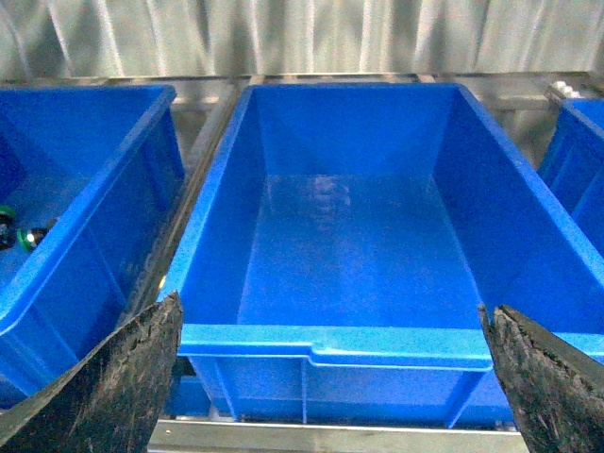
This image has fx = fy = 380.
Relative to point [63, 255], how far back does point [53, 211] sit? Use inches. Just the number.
12.2
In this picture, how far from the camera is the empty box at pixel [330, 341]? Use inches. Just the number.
9.9
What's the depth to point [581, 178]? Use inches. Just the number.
20.6
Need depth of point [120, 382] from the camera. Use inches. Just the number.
2.9
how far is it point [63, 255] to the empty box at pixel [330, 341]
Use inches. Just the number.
10.0
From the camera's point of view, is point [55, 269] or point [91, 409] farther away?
point [55, 269]
